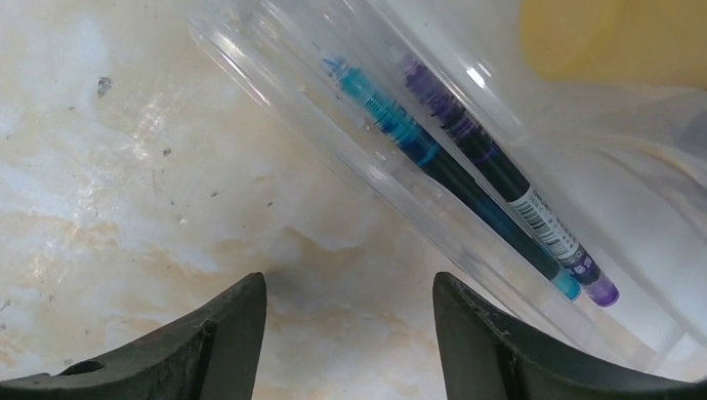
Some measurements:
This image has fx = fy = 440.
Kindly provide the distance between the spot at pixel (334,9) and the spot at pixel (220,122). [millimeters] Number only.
51
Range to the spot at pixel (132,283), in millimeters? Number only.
146
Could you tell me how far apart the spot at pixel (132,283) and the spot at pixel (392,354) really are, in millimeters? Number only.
96
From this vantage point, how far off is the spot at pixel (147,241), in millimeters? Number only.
144
